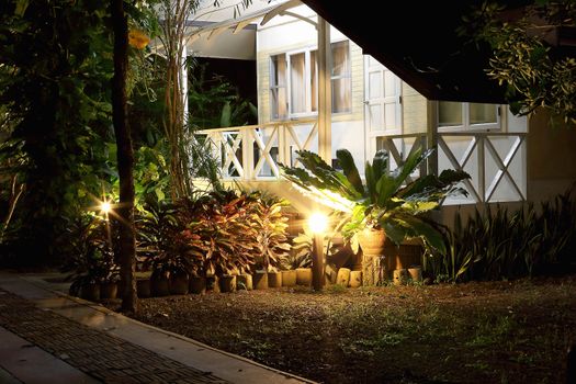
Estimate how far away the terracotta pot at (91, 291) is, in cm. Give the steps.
Opposite edges: (80, 292), (99, 292)
True size ≈ 21.9 cm
Size in the image = 99 − 80 = 19 px
Focal length ≈ 860 px
Depth = focal length × true size / size in the image = 860 × 21.9 / 19 = 991.3 cm
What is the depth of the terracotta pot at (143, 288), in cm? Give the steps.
Opposite edges: (143, 278), (143, 298)
True size ≈ 22.7 cm
Size in the image = 298 − 278 = 20 px
Depth = focal length × true size / size in the image = 860 × 22.7 / 20 = 976.1 cm
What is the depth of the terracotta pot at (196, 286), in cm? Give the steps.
Opposite edges: (188, 285), (206, 285)
True size ≈ 21.0 cm
Size in the image = 206 − 188 = 18 px
Depth = focal length × true size / size in the image = 860 × 21.0 / 18 = 1003.3 cm
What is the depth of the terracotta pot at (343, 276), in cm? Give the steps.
Opposite edges: (343, 267), (343, 286)
True size ≈ 23.6 cm
Size in the image = 286 − 267 = 19 px
Depth = focal length × true size / size in the image = 860 × 23.6 / 19 = 1068.2 cm
